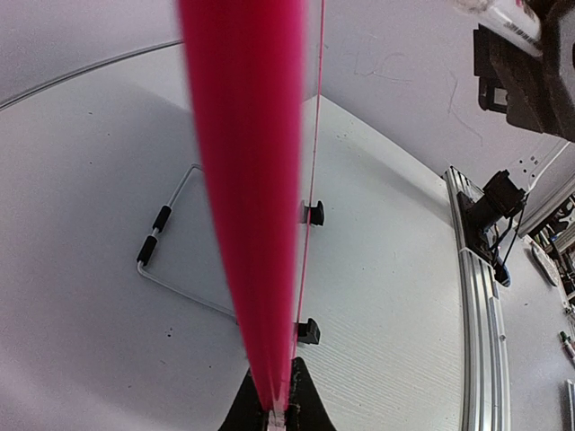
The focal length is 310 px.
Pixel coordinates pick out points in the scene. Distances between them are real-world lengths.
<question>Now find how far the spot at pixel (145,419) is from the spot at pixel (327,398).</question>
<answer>15.5 cm</answer>
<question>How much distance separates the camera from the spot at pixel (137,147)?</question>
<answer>34.0 cm</answer>
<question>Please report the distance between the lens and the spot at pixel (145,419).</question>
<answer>17.0 cm</answer>
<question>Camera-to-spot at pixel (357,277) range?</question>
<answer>35.0 cm</answer>
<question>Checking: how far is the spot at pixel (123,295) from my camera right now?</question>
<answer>22.6 cm</answer>
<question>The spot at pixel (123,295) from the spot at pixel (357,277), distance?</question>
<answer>25.4 cm</answer>
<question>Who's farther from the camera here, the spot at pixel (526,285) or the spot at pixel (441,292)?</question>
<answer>The spot at pixel (526,285)</answer>
